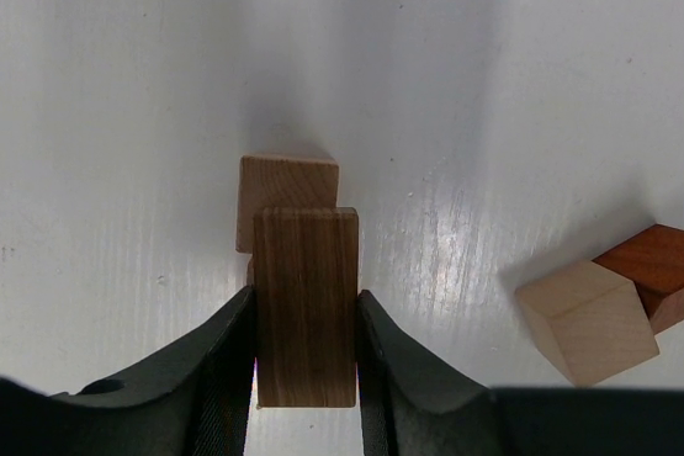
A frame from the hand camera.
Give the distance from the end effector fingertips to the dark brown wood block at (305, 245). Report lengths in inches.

Measured from the fingertips, the dark brown wood block at (305, 245) is 0.8 in away.

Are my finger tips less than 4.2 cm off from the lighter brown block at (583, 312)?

No

